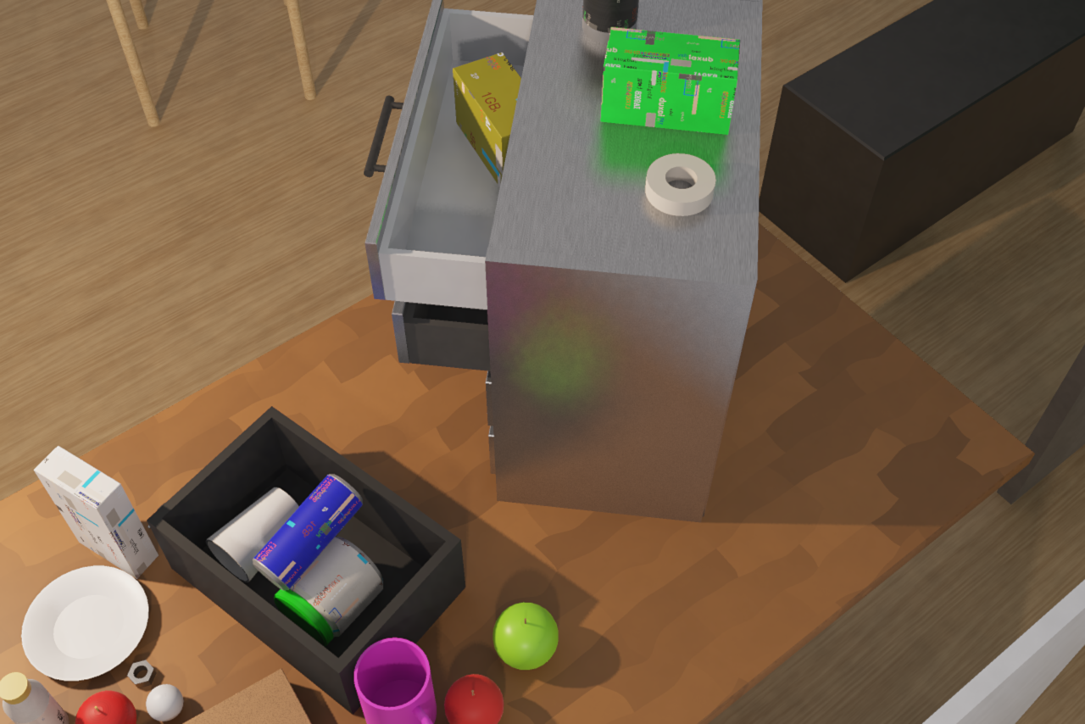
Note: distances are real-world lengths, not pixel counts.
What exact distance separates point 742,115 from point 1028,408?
4.689 feet

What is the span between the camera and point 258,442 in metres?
1.476

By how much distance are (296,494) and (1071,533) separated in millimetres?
1508

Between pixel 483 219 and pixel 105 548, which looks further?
pixel 105 548

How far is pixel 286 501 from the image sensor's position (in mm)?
1470

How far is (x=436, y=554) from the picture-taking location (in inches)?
53.68

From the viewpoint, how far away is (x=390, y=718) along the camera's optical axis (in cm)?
128.4

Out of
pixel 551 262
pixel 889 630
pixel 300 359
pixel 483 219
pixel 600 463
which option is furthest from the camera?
pixel 889 630

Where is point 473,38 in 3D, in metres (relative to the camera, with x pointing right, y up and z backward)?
(-0.084, 0.395, -1.486)

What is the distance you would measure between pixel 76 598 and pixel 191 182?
5.105 feet

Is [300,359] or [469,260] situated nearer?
[469,260]

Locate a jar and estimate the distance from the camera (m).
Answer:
[331,591], 1.372 m

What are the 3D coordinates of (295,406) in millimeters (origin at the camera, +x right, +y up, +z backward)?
(-331, -60, -1628)

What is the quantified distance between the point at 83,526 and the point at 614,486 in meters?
0.631

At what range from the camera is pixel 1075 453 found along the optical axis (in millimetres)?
2390

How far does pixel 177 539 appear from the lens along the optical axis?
137.3cm

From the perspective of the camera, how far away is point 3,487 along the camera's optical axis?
7.648 ft

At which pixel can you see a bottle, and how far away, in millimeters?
(30, 701), 1284 millimeters

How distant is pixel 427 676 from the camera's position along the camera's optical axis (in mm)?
1286
